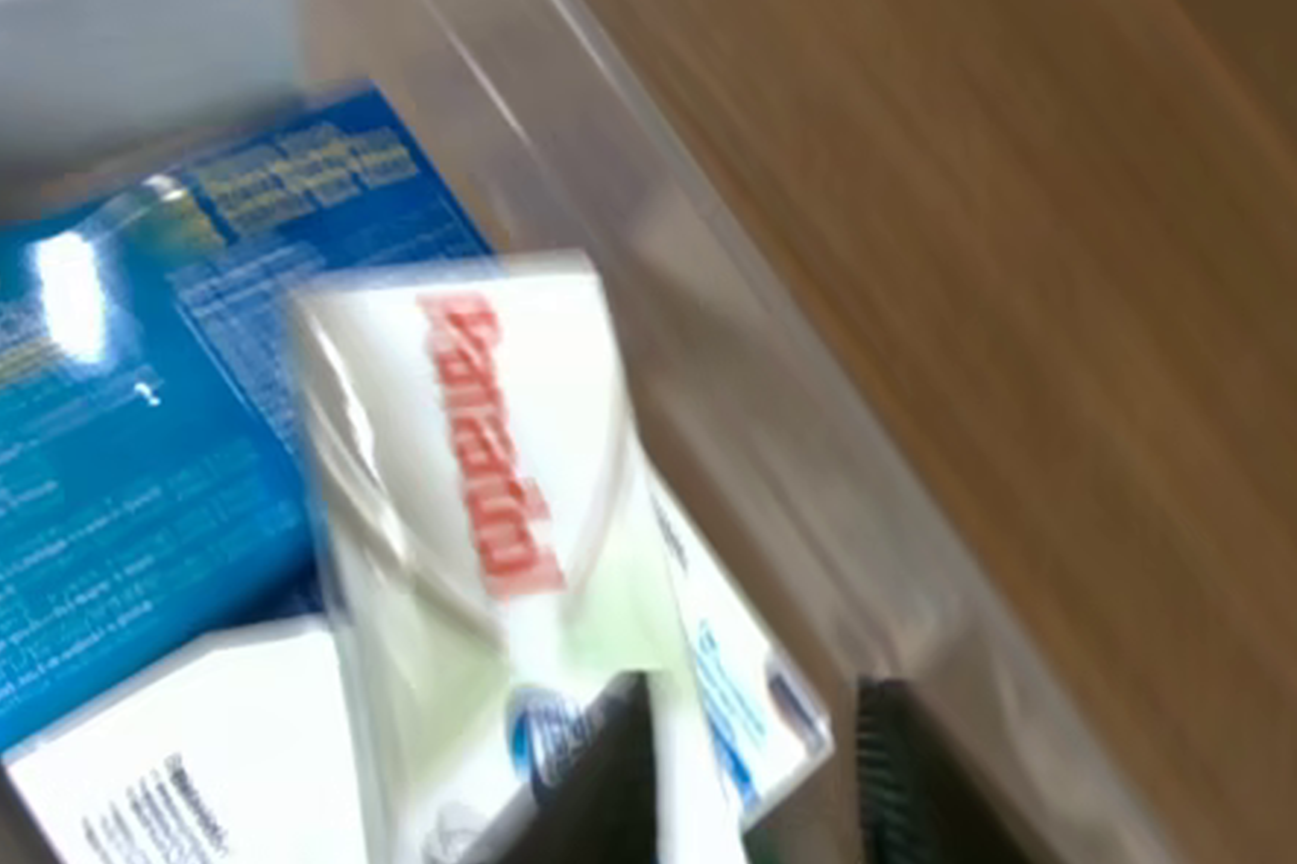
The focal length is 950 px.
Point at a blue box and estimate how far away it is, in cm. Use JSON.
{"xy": [83, 514], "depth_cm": 15.0}
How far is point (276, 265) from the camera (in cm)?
17.3
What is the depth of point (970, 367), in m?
0.28
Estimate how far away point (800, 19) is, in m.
0.30
